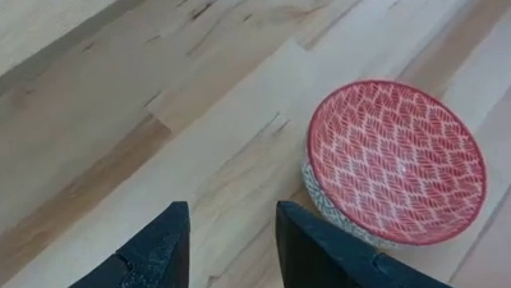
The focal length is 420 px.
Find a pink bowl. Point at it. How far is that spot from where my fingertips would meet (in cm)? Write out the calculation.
Where the fingertips would meet: at (233, 221), depth ~ 11.0 cm
Pink bowl: at (394, 152), depth ~ 33.6 cm
Ahead = object depth - fingertip depth = 33.6 - 11.0 = 22.6 cm
Right of the fingertips ~ 15.2 cm
Down from the fingertips ~ -1.6 cm
Distance = sqrt(ahead**2 + right**2 + down**2) = sqrt(22.6**2 + 15.2**2 + (-1.6)**2) = 27.3 cm
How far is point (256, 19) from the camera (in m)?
0.406
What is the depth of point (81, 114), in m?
0.347
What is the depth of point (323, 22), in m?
0.411
